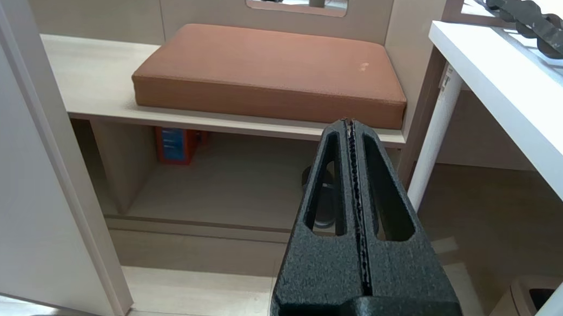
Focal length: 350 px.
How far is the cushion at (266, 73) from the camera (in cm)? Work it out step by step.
Real size ~ 66.4 cm
Edges: (144, 62), (401, 86)
Size in pixels = sqrt((401 - 144)**2 + (86 - 62)**2) = 258 px
Distance = focal length * real size / size in pixels = 350 * 66.4 / 258 = 90.1 cm
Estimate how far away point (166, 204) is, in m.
1.089
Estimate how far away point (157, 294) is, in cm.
92.0
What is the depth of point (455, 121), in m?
1.374
